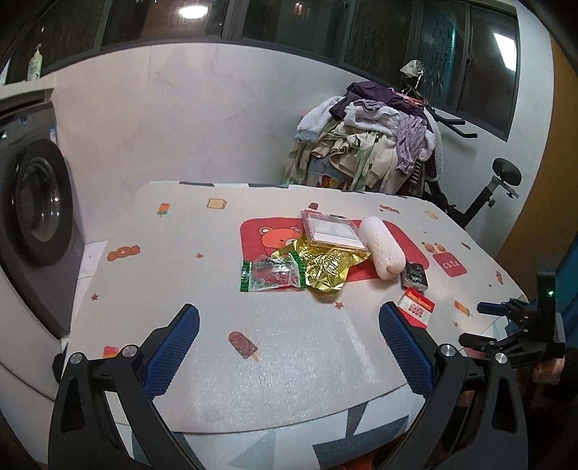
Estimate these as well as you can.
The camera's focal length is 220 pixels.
Give the depth of pixel (465, 230) relative to the camera.

approximately 117.6cm

What's the spatial distance between pixel (319, 158) and pixel (206, 193)?

approximately 69.9cm

How far is pixel (341, 118) from where the picture was taken?

approximately 92.3cm

Given pixel (319, 158) and pixel (206, 193), return the one closer to the camera.

pixel (206, 193)

What's the distance between pixel (465, 230) and pixel (287, 103)?

approximately 141.1cm

